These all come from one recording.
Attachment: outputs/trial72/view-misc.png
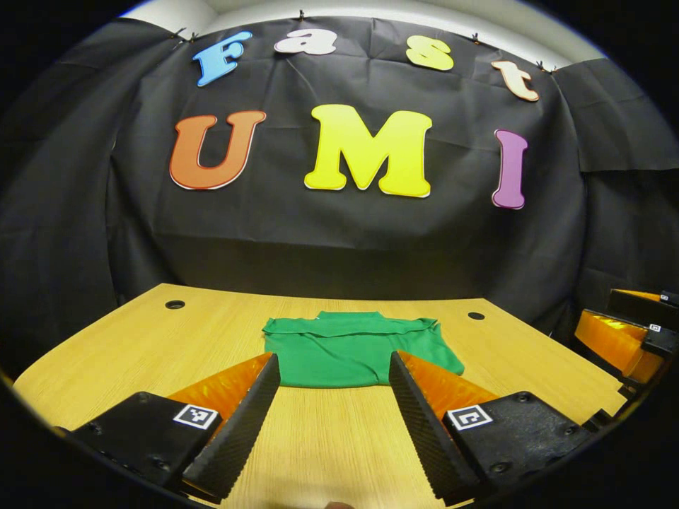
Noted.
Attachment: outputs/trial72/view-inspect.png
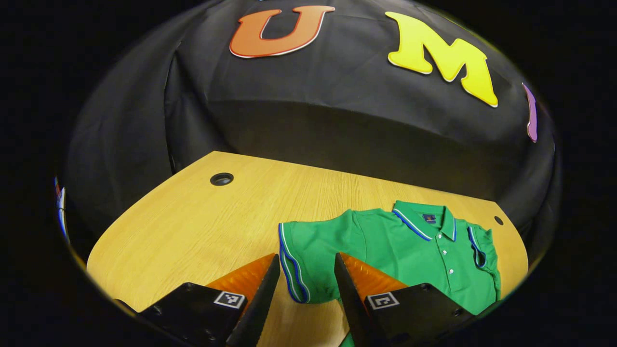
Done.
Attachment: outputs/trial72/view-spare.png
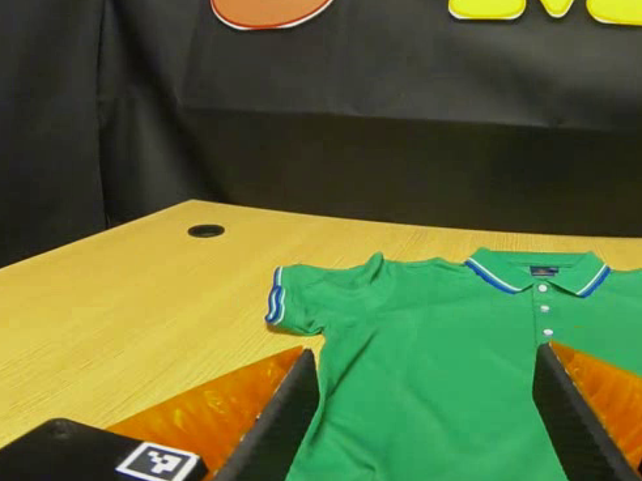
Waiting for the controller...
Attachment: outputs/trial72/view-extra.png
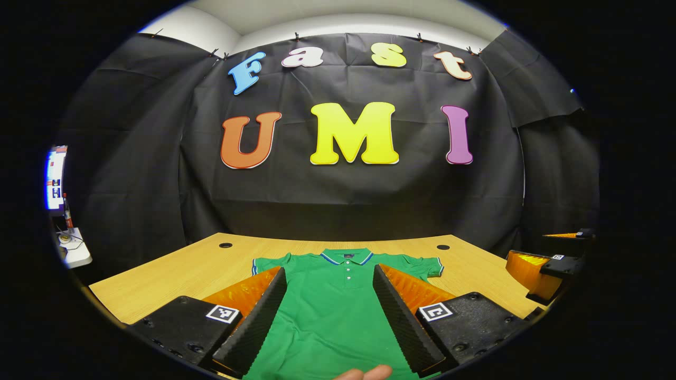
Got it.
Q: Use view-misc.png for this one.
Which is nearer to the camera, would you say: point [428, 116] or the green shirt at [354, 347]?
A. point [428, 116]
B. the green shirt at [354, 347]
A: B
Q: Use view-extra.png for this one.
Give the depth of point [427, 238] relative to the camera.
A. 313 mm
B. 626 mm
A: B
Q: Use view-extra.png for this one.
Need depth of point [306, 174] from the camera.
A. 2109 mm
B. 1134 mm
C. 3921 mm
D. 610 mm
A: D
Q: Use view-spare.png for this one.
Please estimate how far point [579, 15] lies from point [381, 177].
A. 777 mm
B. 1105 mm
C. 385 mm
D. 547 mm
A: C
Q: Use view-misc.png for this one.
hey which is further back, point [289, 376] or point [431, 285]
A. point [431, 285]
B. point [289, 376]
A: A
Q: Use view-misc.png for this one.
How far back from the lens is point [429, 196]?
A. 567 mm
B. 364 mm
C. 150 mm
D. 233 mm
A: A
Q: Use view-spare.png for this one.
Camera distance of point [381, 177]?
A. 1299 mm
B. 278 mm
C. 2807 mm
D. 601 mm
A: D
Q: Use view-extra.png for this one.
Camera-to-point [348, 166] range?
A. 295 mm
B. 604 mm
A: B
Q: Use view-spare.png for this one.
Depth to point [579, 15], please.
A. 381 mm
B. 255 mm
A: A
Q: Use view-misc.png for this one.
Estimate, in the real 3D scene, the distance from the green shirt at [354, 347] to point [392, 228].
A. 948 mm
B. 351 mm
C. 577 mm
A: B
